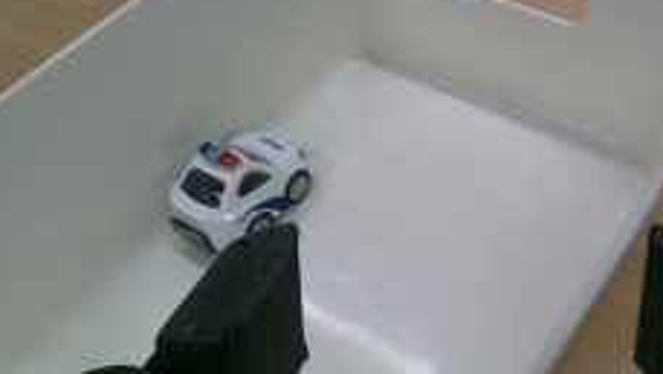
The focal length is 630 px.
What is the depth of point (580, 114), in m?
0.288
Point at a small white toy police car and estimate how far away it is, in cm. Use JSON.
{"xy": [244, 181], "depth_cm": 26.5}
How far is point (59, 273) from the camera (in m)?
0.258
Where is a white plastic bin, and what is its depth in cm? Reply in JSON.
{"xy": [490, 120], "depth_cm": 30.9}
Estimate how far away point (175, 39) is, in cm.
25.9
